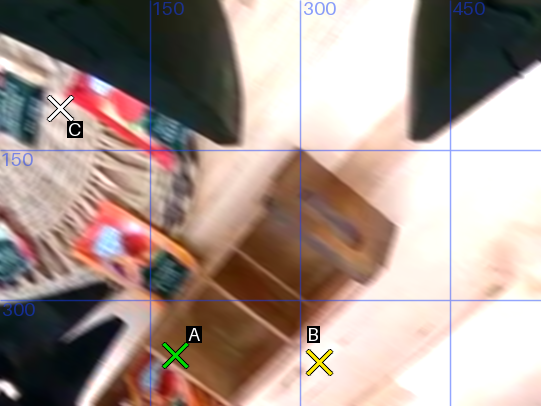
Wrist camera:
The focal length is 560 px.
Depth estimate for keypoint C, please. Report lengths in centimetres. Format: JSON {"result_cm": 37.1}
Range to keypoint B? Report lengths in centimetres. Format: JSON {"result_cm": 40.7}
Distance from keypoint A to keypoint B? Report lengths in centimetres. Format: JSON {"result_cm": 10.1}
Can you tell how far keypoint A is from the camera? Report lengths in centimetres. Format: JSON {"result_cm": 38.5}
